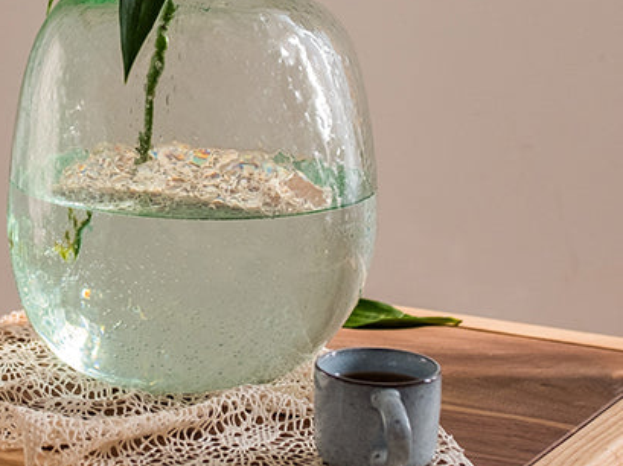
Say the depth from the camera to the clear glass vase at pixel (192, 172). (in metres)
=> 1.49
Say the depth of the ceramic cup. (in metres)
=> 1.42
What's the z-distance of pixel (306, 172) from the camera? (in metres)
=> 1.49
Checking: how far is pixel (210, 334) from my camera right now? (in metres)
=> 1.49
